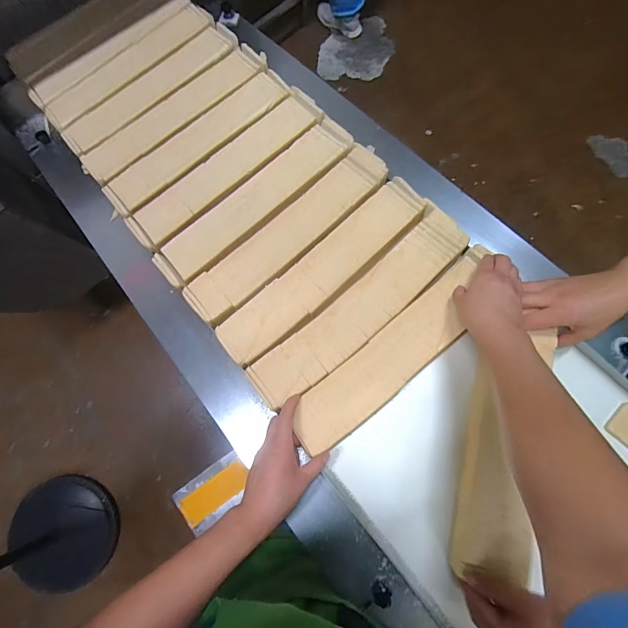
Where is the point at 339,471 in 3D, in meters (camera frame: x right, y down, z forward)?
(0.036, 0.224, 0.500)

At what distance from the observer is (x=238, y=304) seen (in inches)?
21.08

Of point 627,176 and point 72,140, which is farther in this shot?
point 627,176

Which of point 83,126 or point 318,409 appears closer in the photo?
point 318,409

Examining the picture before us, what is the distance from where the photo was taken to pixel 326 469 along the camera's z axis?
500 mm

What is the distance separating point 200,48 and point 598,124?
1.950 meters

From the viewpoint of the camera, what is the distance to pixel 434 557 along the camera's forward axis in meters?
0.462

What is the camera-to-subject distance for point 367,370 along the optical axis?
1.594 ft

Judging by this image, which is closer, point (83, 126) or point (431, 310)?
point (431, 310)

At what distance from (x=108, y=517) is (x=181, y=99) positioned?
150.2 cm

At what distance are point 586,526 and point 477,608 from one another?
248 mm

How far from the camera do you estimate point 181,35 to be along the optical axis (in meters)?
0.734

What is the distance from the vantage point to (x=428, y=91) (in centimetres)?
179.8

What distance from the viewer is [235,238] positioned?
0.575m

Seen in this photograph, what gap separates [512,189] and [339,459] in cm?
183.3

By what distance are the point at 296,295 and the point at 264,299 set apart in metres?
0.048

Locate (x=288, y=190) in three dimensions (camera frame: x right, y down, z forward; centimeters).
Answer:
(-4.2, -20.3, 58.2)

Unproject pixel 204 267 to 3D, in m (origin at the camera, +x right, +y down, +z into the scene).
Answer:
(-0.174, -0.073, 0.558)

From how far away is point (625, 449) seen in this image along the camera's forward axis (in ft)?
1.567

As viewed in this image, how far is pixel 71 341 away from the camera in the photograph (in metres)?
1.562

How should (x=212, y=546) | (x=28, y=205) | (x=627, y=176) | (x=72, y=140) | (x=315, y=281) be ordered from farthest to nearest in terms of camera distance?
(x=627, y=176) > (x=28, y=205) > (x=72, y=140) > (x=315, y=281) > (x=212, y=546)

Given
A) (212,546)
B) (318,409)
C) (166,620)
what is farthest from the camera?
(318,409)

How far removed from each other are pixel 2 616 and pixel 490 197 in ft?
9.470
